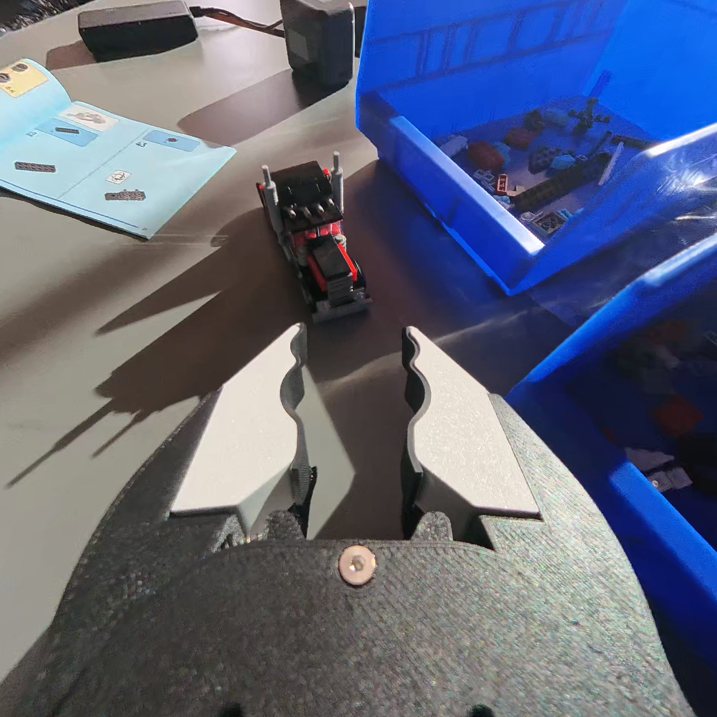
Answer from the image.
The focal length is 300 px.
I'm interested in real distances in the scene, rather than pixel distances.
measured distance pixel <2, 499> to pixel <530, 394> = 25.8 centimetres
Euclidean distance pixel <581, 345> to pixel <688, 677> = 15.1 centimetres
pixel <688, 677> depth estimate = 12.5 centimetres
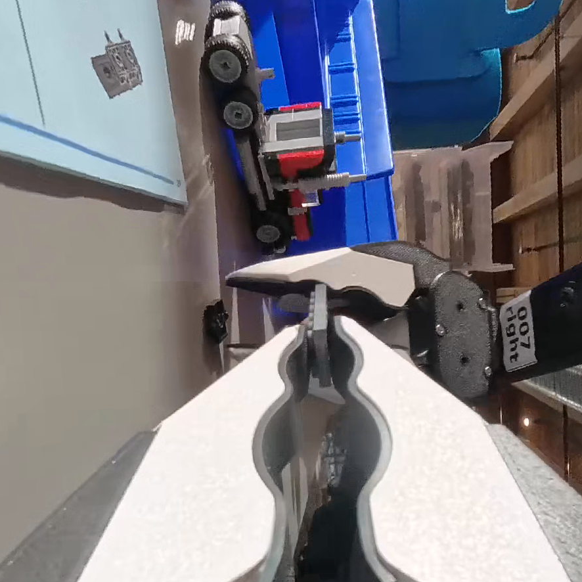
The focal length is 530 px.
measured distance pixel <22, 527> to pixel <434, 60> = 69.1 centimetres
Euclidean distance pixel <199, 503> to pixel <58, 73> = 9.9 centimetres
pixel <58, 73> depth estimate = 12.7 centimetres
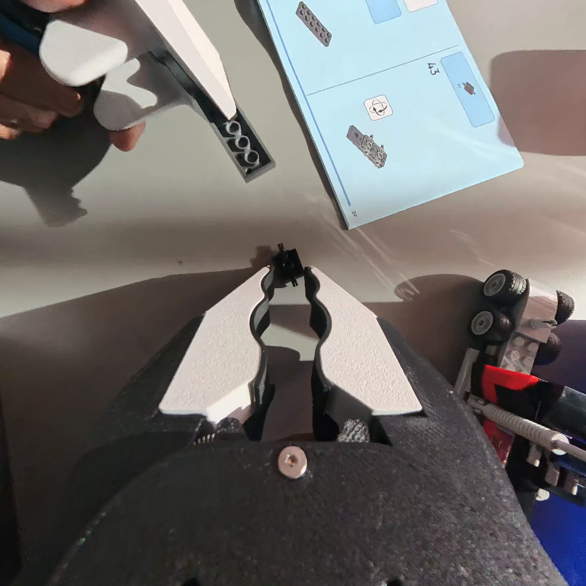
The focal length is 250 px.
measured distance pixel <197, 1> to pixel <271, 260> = 19.1 centimetres
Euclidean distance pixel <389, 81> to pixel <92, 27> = 16.6 centimetres
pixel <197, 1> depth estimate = 17.2 centimetres
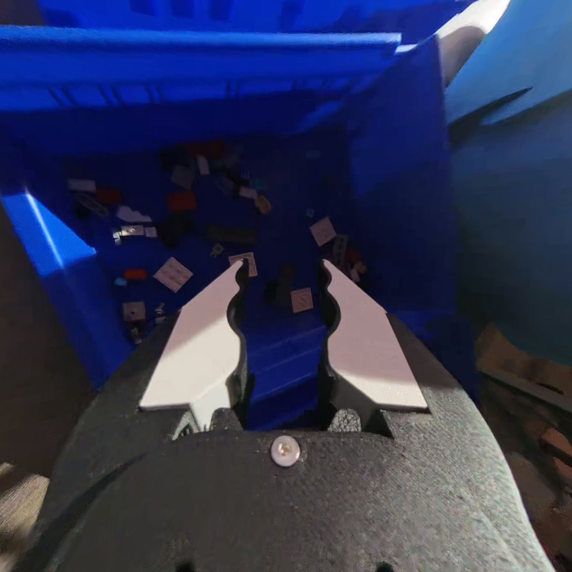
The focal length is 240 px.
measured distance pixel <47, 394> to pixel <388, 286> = 34.1 centimetres
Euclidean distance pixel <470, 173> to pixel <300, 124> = 14.7 centimetres
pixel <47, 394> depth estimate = 20.9 centimetres
